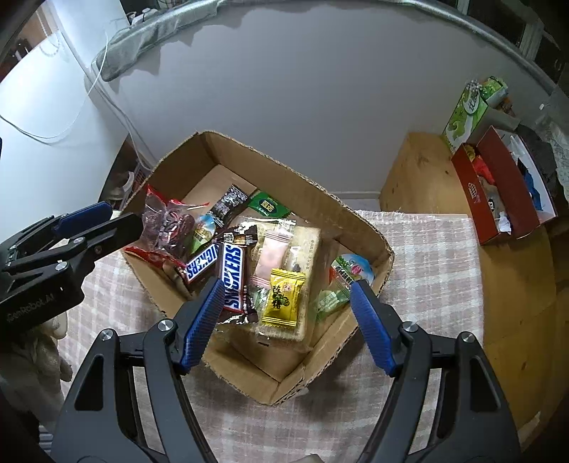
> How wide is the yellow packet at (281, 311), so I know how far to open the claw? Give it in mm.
24 mm
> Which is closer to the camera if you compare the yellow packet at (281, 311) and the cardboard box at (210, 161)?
the yellow packet
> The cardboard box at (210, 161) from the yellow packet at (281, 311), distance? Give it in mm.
216 mm
